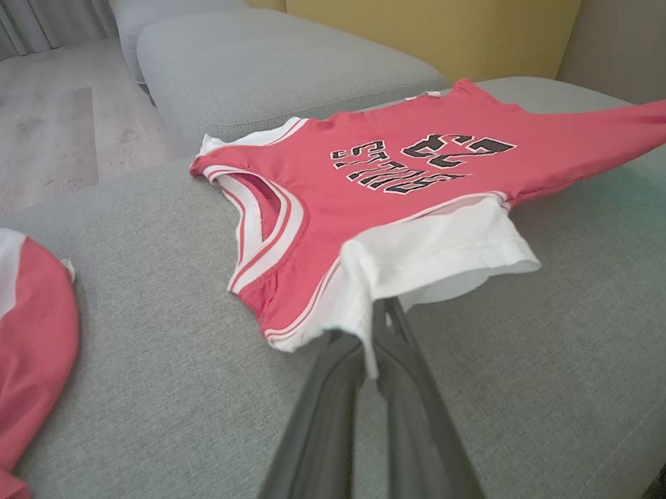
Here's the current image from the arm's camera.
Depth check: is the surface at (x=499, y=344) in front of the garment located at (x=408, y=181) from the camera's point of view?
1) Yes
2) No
1) Yes
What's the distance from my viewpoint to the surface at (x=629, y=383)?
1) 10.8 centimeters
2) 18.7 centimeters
2) 18.7 centimeters
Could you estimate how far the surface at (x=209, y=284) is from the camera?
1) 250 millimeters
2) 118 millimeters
1) 250 millimeters
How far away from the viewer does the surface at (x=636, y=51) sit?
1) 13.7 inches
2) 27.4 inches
2) 27.4 inches
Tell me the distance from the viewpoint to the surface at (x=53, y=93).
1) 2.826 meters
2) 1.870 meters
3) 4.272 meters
2) 1.870 meters
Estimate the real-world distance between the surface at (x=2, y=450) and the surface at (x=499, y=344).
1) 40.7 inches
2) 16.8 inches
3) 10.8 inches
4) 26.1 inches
3) 10.8 inches
